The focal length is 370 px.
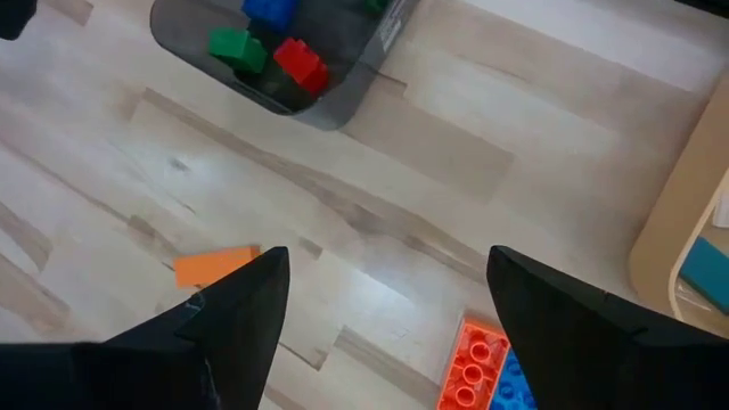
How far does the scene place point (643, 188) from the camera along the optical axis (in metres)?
0.250

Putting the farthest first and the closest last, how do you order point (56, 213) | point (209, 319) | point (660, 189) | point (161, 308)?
point (56, 213), point (161, 308), point (660, 189), point (209, 319)

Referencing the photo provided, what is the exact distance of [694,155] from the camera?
0.219 m

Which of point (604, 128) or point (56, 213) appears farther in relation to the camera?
point (56, 213)

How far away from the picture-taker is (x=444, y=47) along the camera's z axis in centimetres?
28.3

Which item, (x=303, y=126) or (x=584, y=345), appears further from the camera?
(x=303, y=126)

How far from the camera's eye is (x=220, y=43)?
11.11 inches

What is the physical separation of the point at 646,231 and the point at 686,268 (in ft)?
0.100

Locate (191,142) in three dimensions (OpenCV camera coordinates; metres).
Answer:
(-0.153, -0.054, 0.328)

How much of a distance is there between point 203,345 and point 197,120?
0.312 m

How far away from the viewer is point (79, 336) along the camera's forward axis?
0.346 metres

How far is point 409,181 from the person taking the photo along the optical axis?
285mm

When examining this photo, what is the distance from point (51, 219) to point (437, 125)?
14.88 inches

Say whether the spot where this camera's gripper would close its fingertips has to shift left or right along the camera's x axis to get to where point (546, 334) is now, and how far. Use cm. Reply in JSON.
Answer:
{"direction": "right", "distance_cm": 2.9}

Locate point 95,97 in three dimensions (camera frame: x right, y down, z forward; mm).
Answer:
(-259, -103, 353)

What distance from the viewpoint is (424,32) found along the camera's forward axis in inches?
11.30

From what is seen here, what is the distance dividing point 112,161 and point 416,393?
339 millimetres

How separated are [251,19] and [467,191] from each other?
232mm

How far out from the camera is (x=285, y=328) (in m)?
0.302

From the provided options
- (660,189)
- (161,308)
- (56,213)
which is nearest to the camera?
(660,189)

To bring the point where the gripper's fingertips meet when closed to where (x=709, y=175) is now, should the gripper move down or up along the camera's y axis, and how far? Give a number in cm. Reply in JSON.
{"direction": "up", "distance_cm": 3.3}

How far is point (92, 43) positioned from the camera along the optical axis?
1.170 feet

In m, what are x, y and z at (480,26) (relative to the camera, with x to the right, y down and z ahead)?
(0.088, -0.134, 0.278)

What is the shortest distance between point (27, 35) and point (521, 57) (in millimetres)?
476

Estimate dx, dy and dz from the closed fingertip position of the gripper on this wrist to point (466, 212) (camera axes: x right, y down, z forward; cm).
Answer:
(6.6, -1.2, 16.6)

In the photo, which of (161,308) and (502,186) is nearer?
(502,186)

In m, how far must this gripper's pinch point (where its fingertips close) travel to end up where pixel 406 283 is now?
0.179
